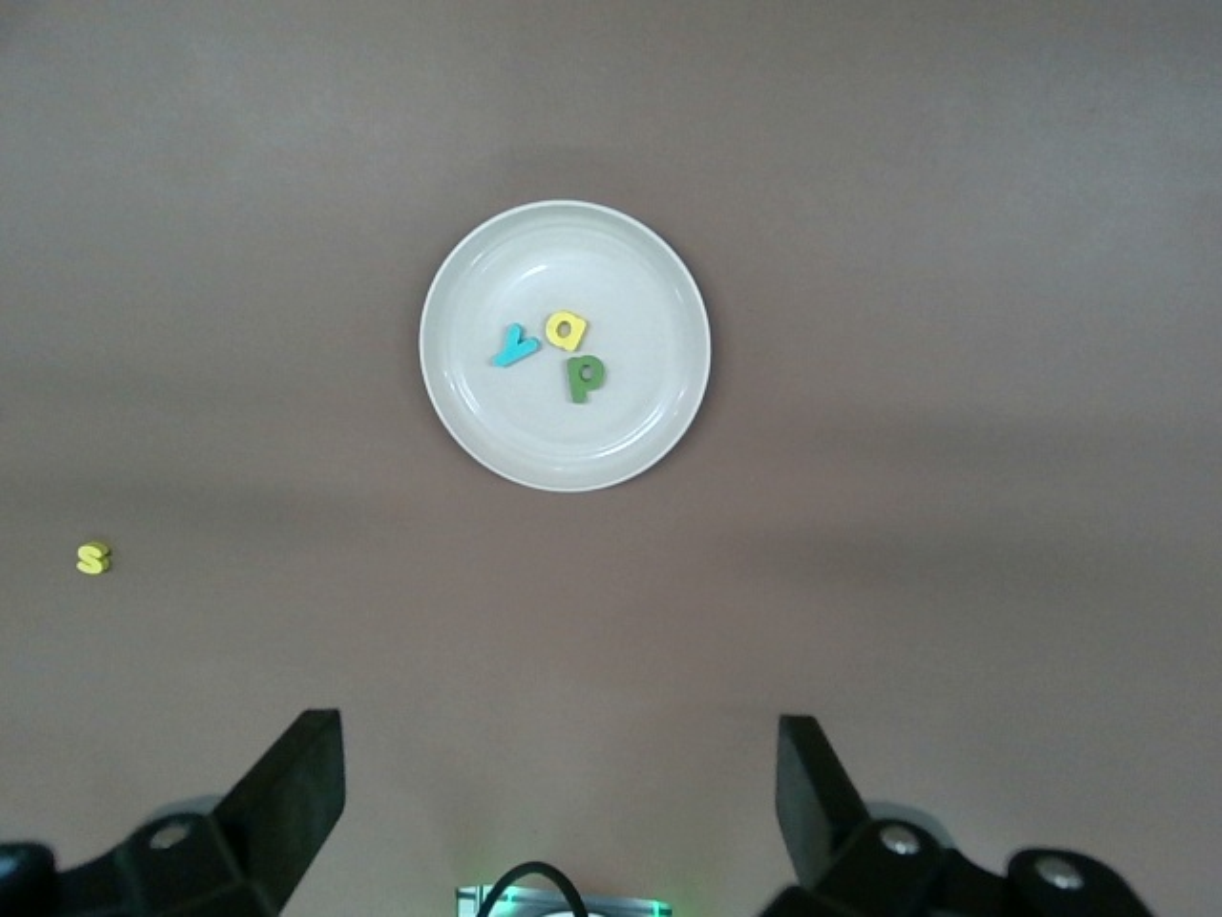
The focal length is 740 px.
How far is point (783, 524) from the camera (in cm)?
55.6
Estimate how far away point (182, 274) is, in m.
0.522
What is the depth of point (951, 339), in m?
0.513
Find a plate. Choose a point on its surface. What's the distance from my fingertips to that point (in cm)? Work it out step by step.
Where the fingertips would meet: at (567, 730), depth: about 16.4 cm
Plate: at (569, 409), depth: about 53.3 cm
Forward = object depth - fingertip depth = 53.3 - 16.4 = 36.9 cm
Right of the fingertips: about -2.2 cm
Down from the fingertips: about -9.7 cm
Total distance = sqrt(forward^2 + right^2 + down^2) = sqrt(36.9^2 + (-2.2)^2 + (-9.7)^2) = 38.2 cm
